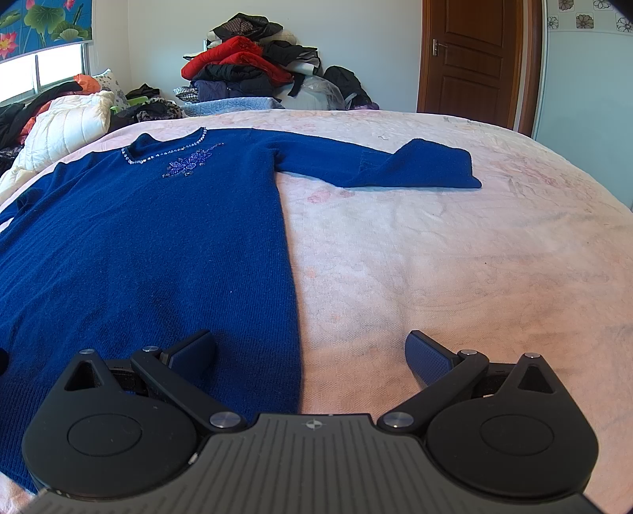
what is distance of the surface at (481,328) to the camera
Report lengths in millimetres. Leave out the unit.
143
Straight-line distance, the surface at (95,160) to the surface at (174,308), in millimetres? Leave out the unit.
456
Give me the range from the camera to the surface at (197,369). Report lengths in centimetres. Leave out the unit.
10.8
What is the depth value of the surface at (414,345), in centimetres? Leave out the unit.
12.1
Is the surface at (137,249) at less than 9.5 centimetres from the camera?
no
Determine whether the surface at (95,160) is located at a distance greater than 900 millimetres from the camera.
no
